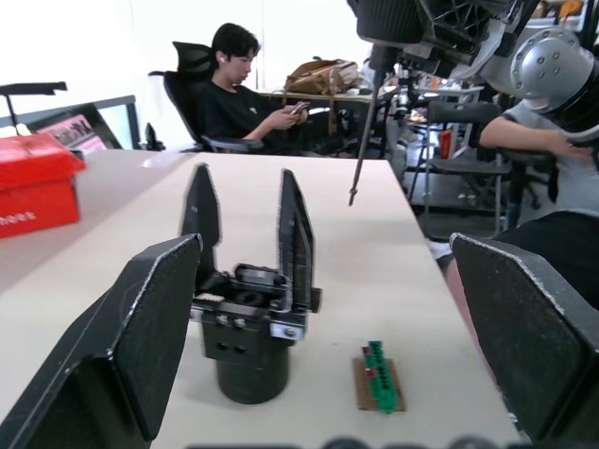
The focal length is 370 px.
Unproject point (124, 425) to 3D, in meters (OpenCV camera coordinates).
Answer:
(-0.030, 0.035, 0.063)

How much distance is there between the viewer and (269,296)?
217 millimetres

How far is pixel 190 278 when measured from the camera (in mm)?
93

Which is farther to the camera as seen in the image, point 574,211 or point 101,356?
point 574,211

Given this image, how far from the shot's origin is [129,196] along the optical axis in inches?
21.56

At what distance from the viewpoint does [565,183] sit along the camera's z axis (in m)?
0.939

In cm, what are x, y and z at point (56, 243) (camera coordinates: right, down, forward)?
(-27.2, 2.1, 41.0)

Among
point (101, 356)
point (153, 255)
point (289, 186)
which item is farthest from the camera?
point (289, 186)

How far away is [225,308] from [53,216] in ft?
1.143

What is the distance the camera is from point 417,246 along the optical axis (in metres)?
0.406

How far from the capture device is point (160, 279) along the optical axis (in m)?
0.073

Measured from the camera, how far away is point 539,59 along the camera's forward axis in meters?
0.286

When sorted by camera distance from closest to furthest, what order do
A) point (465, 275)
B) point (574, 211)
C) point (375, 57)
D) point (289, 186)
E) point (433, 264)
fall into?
point (465, 275)
point (289, 186)
point (375, 57)
point (433, 264)
point (574, 211)

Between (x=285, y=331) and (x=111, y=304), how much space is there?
144 millimetres

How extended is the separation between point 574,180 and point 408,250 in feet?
2.604

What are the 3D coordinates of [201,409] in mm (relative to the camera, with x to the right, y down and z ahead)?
(-59, 111, 222)

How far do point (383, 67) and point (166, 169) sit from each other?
20.24 inches

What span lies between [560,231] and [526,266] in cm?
99.1

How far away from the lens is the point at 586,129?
313mm

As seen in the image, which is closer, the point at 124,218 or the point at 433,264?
the point at 433,264

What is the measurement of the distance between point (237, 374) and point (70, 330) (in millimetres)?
168

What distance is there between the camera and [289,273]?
0.626 ft
